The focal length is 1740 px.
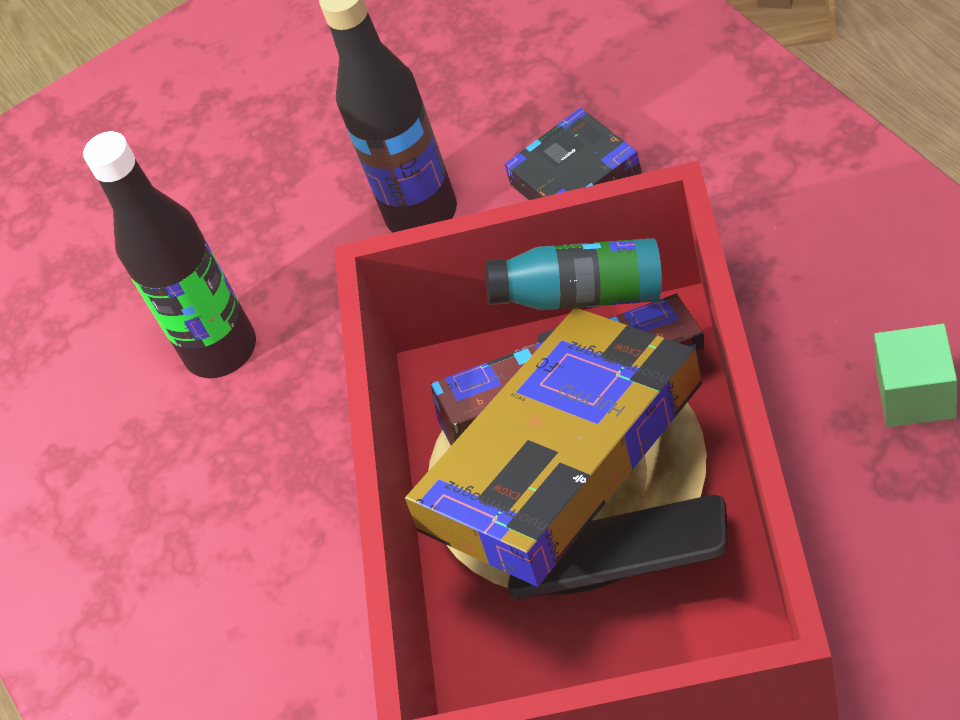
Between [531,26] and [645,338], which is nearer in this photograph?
[645,338]

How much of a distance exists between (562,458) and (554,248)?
15.7cm

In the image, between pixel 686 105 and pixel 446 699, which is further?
pixel 686 105

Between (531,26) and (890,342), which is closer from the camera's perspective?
(890,342)

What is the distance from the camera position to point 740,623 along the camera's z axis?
3.670 ft

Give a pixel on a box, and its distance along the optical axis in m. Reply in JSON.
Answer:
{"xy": [555, 444], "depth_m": 1.086}

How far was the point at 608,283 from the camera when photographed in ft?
3.771

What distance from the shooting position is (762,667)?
972 millimetres

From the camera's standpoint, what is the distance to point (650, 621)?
113.3 cm

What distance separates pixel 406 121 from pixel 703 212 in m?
0.241

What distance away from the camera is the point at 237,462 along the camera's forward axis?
1.281 meters

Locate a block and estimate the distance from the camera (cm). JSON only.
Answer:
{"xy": [916, 375], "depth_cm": 114.5}

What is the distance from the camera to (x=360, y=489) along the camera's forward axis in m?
1.099

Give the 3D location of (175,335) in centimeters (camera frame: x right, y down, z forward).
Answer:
(-22.6, -1.8, 129.1)

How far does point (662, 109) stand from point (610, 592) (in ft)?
1.415

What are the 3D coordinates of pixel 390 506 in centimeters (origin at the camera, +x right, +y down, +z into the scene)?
(-5.8, 9.5, 112.6)

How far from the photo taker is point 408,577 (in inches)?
44.61

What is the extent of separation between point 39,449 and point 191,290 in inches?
7.53

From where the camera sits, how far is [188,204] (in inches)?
56.83
